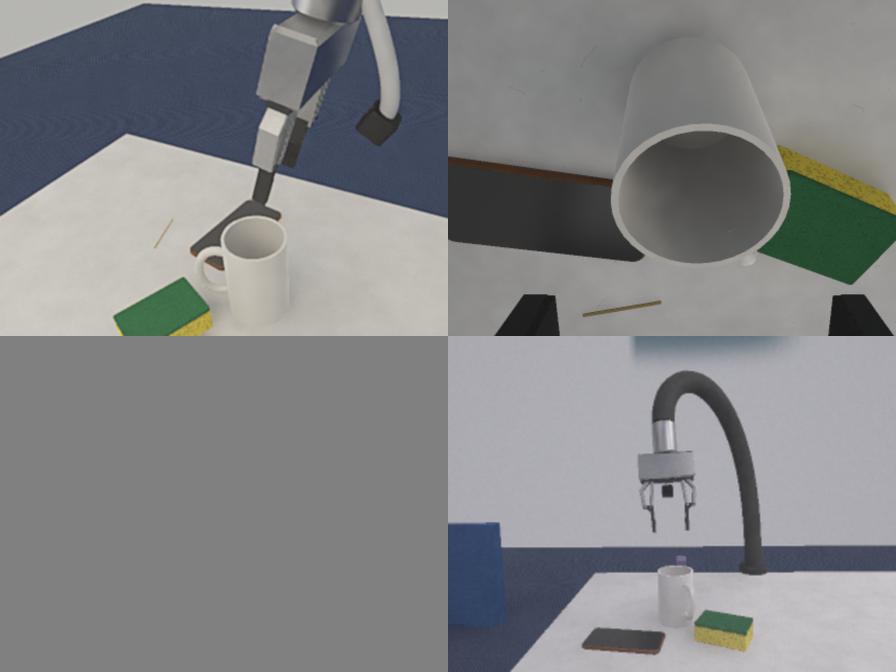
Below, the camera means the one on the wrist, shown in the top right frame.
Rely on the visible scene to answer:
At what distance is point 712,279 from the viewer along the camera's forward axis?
0.37m

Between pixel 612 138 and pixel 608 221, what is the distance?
0.07m

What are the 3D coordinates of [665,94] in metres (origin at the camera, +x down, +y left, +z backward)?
(-0.032, 0.003, -0.198)

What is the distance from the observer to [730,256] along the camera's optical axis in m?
0.20

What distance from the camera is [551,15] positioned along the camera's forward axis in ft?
0.83

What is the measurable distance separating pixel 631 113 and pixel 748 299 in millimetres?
236

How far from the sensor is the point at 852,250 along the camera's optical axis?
30.2 cm

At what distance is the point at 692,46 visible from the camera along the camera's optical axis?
24.5 centimetres

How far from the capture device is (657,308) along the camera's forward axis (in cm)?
38.6

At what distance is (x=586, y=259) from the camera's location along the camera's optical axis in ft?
1.16

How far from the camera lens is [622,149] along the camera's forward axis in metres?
0.19

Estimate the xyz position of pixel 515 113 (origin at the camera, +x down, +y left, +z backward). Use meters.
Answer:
(-0.034, 0.098, -0.285)

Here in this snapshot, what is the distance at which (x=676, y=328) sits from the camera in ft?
1.32

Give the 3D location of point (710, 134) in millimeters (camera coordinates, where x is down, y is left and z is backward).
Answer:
(-21, -25, -290)
